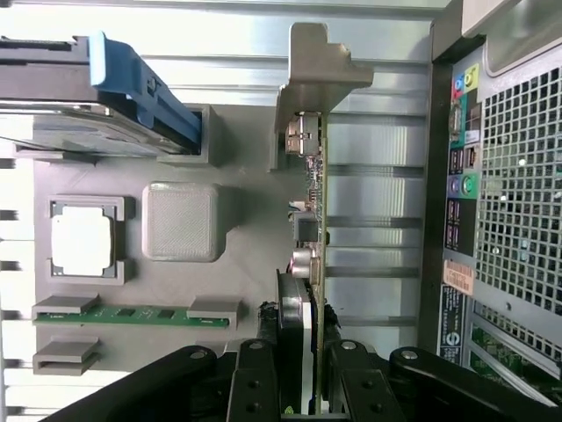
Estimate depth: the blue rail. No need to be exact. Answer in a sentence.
The z-distance from the camera to the blue rail is 12 cm.
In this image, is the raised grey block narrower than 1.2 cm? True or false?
false
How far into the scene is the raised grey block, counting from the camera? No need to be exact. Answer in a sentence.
The raised grey block appears at a camera distance of 12 cm.
